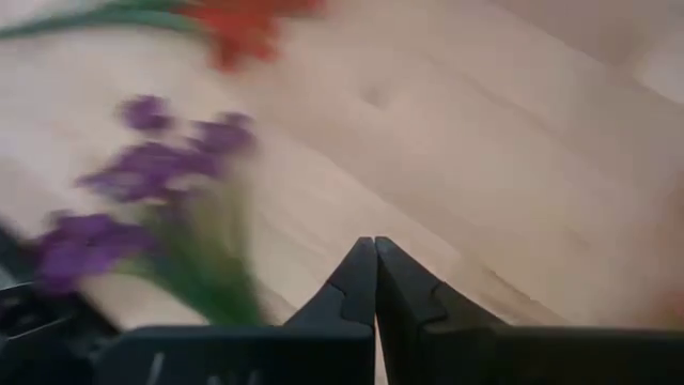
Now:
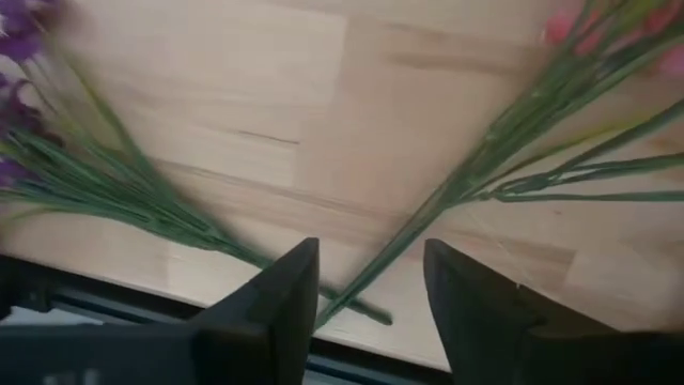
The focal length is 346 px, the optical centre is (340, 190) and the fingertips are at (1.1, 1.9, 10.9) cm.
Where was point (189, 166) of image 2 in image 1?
[275, 293]
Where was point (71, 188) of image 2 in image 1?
[176, 265]
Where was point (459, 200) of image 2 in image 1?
out of view
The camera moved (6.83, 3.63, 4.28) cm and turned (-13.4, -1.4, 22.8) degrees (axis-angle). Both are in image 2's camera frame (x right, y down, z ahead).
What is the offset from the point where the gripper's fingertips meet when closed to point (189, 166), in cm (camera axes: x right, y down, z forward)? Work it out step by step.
Same point in image 1: (275, 293)
Lens distortion: small
Corrected for the turn = (275, 293) rotated by (13.4, 1.4, -22.8) degrees = (314, 225)
Disparity in x = 314 - 189 = 125 px
Pixels from centre = 314 - 340 = -26 px
Depth = (focal length · move right - pixels from centre · move ahead) / disparity = (346 · 6.83 - (-26) · 4.28) / 125 = (2363.18 - (-111.28)) / 125 = 2474.46 / 125 = 19.8 cm
Right of the camera = (x - centre x) · depth / focal length = (189 - 340) · 19.8 / 346 = -8.6 cm
Down from the camera = (y - centre y) · depth / focal length = (166 - 190) · 19.8 / 346 = -1.4 cm
Offset = (right, down, depth) - fingertips = (-8.6, -1.4, 19.8) - (1.1, 1.9, 10.9) = (-9.7, -3.3, 8.9) cm
Between the fingers? no
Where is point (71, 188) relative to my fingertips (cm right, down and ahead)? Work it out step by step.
Same point in image 1: (176, 265)
Lens distortion: small
Corrected for the turn = (176, 265) rotated by (13.4, 1.4, -22.8) degrees = (217, 237)
Disparity in x = 217 - 71 = 146 px
Pixels from centre = 217 - 340 = -123 px
Depth = (focal length · move right - pixels from centre · move ahead) / disparity = (346 · 6.83 - (-123) · 4.28) / 146 = (2363.18 - (-526.44)) / 146 = 2889.62 / 146 = 19.8 cm
Right of the camera ≈ -15.6 cm
Down from the camera ≈ -0.1 cm
Offset = (right, down, depth) - fingertips = (-15.6, -0.1, 19.8) - (1.1, 1.9, 10.9) = (-16.7, -2.0, 8.9) cm
Between the fingers? no
